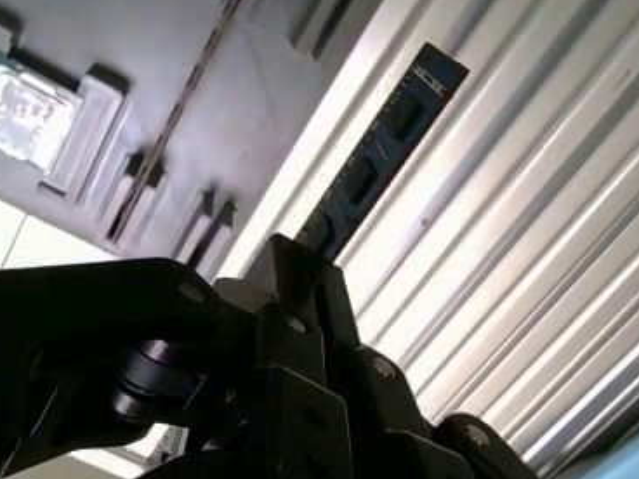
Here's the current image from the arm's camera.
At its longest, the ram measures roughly 48 mm.
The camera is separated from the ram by 141 mm.
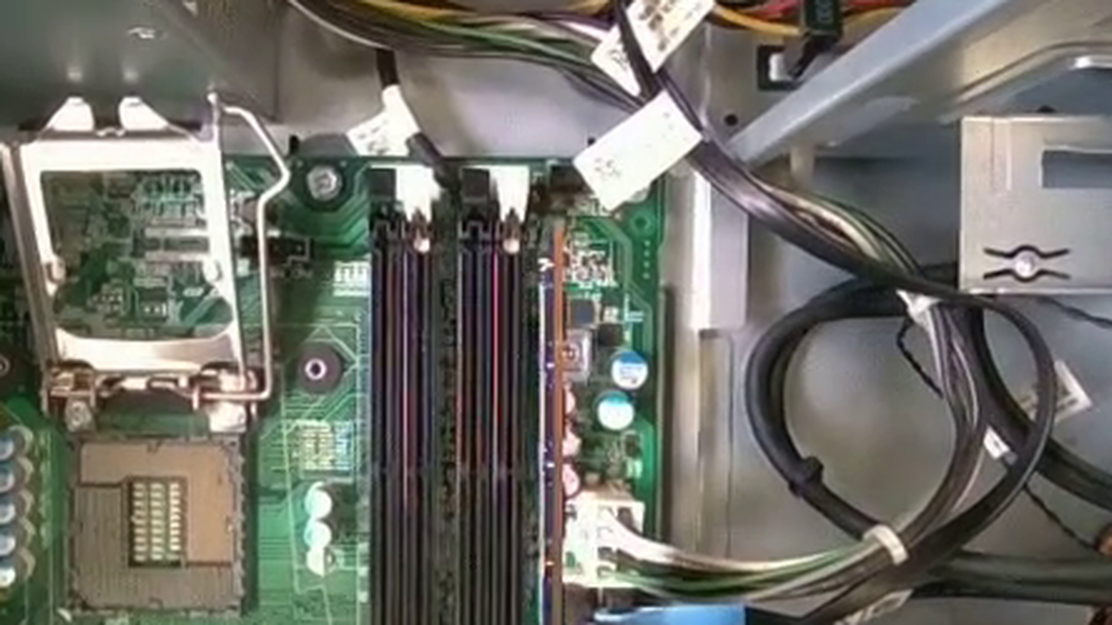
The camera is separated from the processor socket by 234 mm.
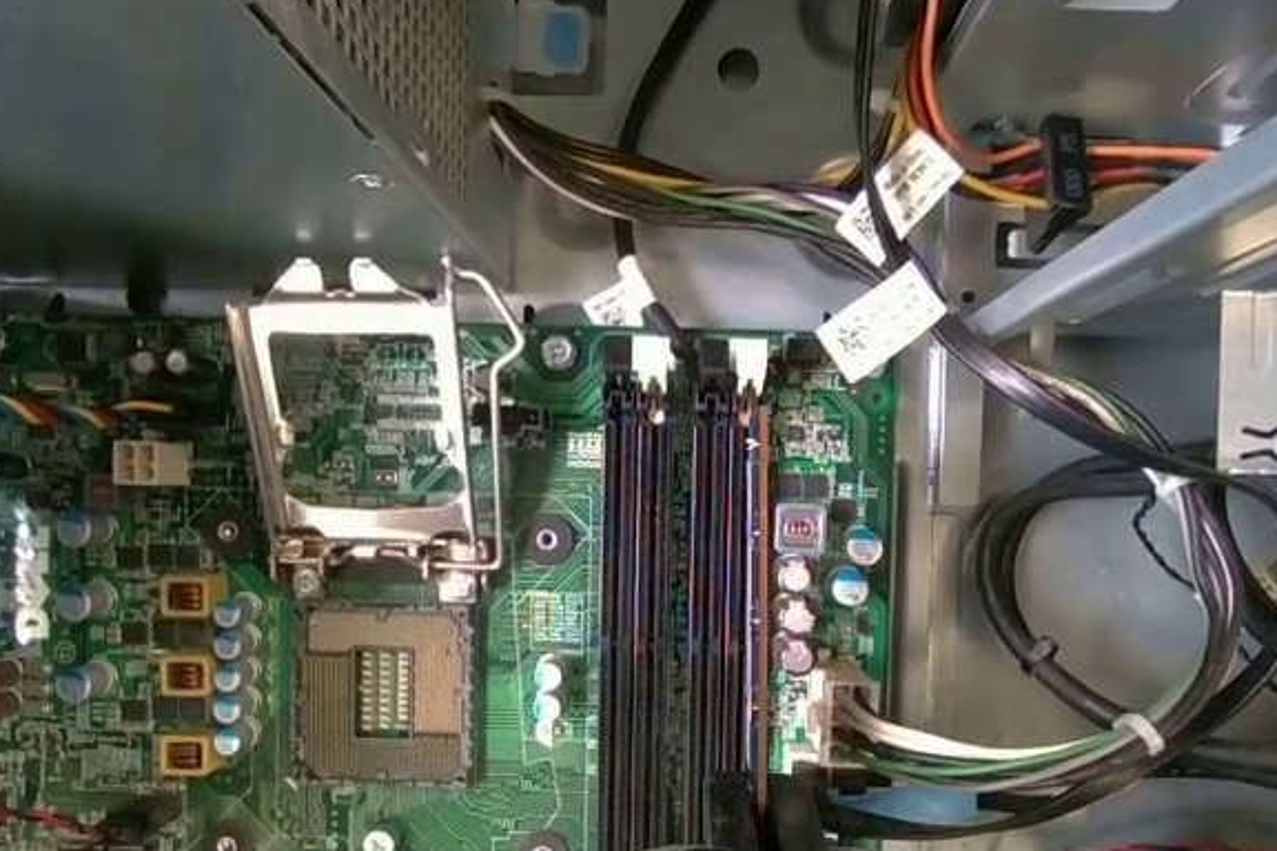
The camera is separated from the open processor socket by 205 mm.
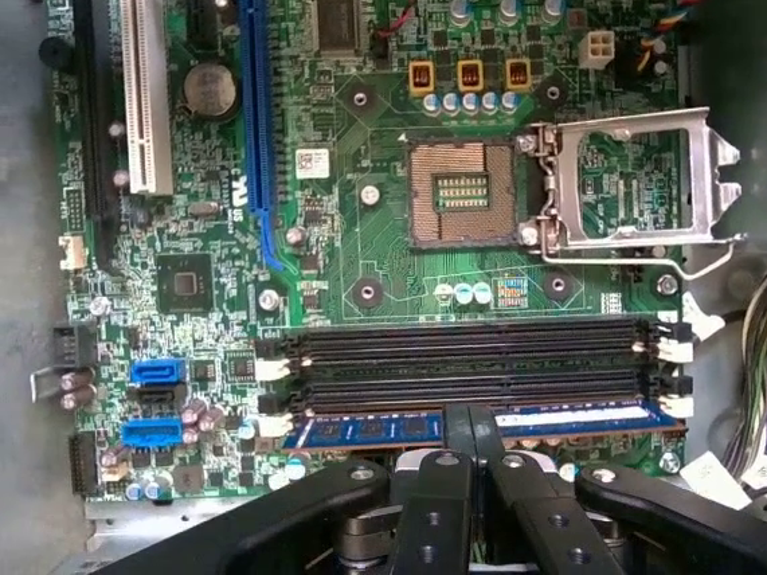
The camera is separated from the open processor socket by 207 mm.
